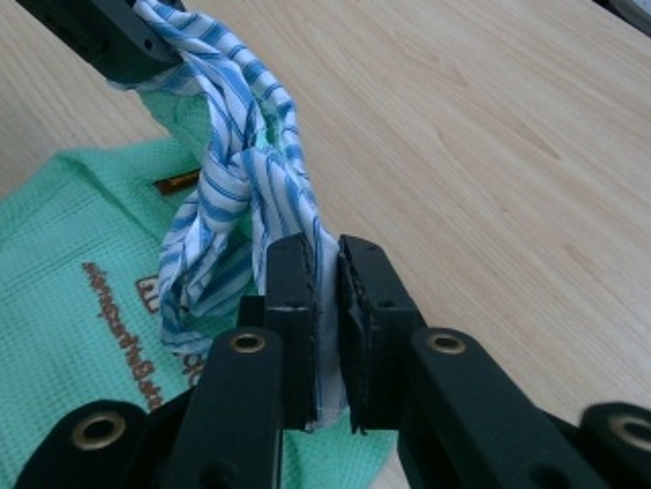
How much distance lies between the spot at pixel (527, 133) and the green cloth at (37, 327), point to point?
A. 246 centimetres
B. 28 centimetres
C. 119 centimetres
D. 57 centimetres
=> B
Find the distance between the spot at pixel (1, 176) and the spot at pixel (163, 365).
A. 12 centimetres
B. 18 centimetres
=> A
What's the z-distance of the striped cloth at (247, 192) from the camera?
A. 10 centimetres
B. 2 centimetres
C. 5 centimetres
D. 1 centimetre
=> A
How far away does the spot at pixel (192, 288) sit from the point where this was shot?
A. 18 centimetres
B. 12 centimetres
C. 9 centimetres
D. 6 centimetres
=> B
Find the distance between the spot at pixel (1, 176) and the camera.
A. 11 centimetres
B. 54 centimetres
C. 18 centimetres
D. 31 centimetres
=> C
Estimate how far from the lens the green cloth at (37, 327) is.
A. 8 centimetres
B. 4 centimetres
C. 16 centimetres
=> C
